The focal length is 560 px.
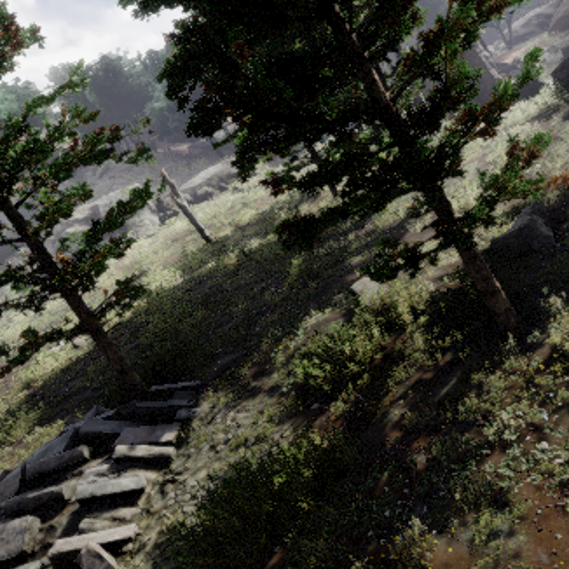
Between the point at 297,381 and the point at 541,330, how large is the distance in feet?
15.8

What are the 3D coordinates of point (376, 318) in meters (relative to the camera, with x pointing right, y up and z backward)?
(1.90, -0.70, -11.18)

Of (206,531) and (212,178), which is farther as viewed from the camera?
(212,178)

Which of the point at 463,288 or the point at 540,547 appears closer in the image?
the point at 540,547

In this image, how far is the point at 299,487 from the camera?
7.61 m

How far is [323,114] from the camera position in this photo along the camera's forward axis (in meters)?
7.65

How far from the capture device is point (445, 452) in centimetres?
666

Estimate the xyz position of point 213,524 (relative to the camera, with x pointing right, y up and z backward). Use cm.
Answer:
(-91, -332, -793)

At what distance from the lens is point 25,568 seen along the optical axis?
9.87m

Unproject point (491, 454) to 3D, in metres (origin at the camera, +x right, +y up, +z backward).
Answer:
(2.50, -2.06, -6.34)

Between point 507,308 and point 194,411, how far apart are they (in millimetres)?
7049

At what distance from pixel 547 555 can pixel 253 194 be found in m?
32.7

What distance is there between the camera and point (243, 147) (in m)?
9.14

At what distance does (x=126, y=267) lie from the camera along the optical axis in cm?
3418

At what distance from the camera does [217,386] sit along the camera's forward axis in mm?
12776

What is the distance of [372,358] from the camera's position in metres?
9.96

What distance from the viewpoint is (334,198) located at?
24.4 meters

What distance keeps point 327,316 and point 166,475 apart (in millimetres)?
4603

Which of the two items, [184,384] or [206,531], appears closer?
[206,531]

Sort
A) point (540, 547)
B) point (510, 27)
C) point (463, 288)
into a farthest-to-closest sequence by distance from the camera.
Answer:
point (510, 27) → point (463, 288) → point (540, 547)

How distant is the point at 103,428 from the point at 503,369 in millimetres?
8331

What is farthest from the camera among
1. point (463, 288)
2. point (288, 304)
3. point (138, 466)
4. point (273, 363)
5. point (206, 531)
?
point (288, 304)

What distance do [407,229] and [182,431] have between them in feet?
30.0
